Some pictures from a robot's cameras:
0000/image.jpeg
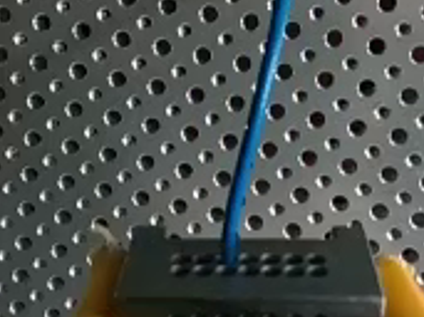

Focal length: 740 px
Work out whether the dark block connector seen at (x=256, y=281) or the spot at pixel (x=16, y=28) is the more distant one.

spot at pixel (x=16, y=28)

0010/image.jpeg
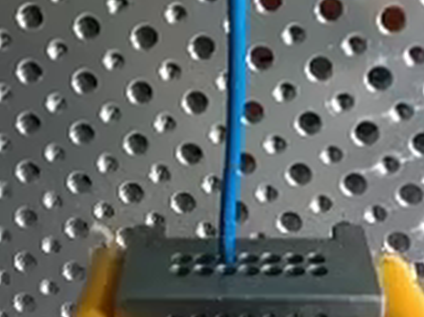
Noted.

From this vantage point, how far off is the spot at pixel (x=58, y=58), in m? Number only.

0.264

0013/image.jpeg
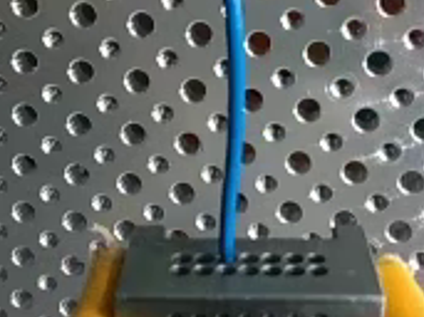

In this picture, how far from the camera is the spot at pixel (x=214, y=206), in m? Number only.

0.275

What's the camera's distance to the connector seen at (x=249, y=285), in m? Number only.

0.117

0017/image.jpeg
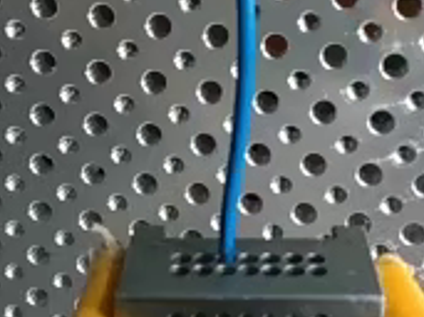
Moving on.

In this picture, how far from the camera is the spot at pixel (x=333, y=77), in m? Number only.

0.251

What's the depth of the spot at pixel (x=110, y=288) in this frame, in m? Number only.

0.128

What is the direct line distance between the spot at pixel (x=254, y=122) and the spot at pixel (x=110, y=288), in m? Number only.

0.142

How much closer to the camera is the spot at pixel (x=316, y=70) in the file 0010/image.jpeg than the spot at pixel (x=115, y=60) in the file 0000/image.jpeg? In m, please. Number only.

0.111

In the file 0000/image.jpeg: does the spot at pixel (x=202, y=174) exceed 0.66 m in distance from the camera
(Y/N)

N.

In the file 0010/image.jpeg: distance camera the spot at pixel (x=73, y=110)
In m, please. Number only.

0.271

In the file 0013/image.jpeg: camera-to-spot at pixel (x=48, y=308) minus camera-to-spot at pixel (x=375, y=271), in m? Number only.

0.186

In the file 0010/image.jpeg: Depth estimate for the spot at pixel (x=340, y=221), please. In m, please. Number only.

0.271

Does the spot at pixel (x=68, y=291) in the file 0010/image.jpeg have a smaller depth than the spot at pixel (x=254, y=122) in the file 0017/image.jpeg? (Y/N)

N.

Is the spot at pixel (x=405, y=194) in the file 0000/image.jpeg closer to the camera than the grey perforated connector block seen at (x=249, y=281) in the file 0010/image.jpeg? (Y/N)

N.

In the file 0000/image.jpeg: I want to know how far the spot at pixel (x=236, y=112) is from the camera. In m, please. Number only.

0.364

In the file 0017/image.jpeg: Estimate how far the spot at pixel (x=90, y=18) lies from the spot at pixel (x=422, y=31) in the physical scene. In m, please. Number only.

0.111

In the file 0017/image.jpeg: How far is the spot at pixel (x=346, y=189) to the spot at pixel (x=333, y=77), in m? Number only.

0.042

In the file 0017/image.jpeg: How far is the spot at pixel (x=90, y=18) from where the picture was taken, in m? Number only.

0.258

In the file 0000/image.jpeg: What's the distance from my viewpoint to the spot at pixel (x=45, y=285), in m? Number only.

0.411

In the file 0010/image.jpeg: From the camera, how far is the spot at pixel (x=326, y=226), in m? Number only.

0.273

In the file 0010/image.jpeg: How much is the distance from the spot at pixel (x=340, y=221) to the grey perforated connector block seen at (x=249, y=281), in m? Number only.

0.158

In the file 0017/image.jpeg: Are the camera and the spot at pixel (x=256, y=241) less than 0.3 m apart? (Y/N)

Y.

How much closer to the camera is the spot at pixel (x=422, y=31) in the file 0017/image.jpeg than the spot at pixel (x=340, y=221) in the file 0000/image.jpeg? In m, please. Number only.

0.133

